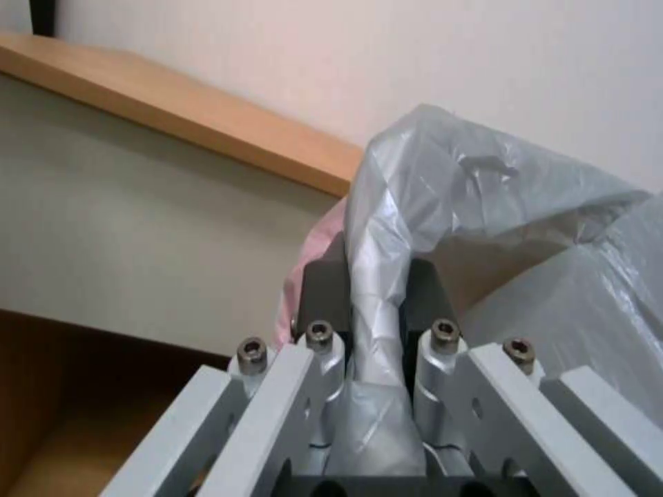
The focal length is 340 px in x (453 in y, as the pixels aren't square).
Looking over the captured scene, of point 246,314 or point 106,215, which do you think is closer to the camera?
point 106,215

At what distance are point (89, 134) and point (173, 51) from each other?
1.095ft

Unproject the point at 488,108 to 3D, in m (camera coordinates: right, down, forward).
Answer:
(0.302, -0.202, 0.645)

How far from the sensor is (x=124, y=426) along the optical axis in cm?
47.9

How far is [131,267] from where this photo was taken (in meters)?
0.274

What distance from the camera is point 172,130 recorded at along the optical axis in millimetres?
237

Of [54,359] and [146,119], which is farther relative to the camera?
[54,359]

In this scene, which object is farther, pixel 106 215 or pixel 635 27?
pixel 635 27

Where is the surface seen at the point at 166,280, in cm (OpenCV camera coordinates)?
(-13.8, 2.0, 28.2)

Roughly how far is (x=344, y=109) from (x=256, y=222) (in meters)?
0.365

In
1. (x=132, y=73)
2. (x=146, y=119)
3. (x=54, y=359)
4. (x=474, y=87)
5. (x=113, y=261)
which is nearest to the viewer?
(x=146, y=119)

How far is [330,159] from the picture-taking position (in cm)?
35.4

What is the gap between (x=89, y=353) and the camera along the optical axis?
1.697 feet

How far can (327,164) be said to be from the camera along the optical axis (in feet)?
1.031

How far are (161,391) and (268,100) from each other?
0.401m

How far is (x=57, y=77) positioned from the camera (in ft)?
0.712

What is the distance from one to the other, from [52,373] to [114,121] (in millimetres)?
304

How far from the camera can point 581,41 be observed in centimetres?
64.3

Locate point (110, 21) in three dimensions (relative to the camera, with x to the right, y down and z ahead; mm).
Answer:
(-326, -251, 495)

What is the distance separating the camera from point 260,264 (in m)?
0.294

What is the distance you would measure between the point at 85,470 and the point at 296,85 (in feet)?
1.662

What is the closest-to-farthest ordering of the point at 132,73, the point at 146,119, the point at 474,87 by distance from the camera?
the point at 146,119 < the point at 132,73 < the point at 474,87

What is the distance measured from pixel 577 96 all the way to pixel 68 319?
0.860 m
